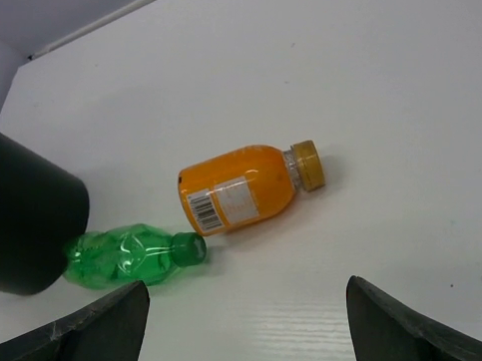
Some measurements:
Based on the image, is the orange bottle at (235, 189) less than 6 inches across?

Yes.

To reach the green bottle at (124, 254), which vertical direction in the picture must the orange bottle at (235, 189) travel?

Down.

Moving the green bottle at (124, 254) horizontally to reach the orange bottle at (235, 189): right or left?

Right.

